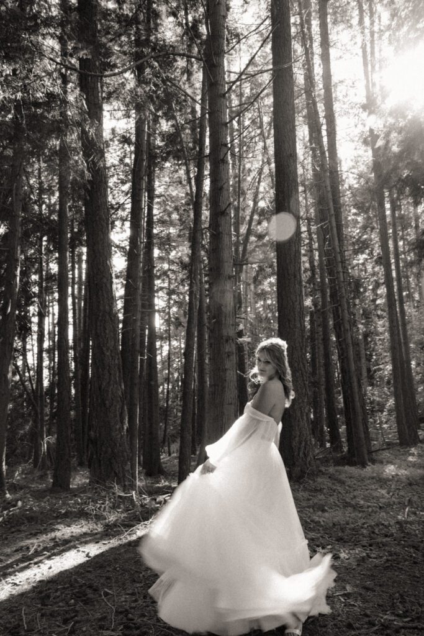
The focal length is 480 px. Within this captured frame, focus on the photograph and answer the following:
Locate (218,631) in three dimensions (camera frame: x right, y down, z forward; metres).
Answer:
(0.05, 2.16, 3.33)

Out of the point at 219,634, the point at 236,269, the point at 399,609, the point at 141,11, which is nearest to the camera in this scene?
the point at 219,634

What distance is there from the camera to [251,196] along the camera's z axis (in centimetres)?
1848

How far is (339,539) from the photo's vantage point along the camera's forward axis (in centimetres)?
596

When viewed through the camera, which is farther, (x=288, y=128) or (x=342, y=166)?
(x=342, y=166)

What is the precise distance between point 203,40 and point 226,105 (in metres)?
2.43

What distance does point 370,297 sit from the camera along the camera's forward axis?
26625 millimetres

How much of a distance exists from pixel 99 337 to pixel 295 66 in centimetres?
755

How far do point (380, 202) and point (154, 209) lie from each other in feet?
24.7

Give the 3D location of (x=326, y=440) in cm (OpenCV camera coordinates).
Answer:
(544, 584, 2306)

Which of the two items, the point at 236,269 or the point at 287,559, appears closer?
the point at 287,559

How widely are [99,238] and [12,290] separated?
3226 mm

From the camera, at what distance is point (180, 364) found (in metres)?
33.6

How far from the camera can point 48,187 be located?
15.7 m

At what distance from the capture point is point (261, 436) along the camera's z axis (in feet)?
12.9

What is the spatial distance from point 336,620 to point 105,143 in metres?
12.1

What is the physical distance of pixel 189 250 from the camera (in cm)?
1894

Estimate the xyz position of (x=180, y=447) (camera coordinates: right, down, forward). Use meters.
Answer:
(-0.86, 3.51, 13.13)

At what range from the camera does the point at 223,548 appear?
3.39 metres

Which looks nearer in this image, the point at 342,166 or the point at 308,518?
the point at 308,518

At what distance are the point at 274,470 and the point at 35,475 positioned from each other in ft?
54.9

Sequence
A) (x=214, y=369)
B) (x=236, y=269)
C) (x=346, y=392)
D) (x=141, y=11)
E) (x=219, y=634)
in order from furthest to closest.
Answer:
(x=236, y=269) → (x=346, y=392) → (x=141, y=11) → (x=214, y=369) → (x=219, y=634)

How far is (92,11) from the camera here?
852 centimetres
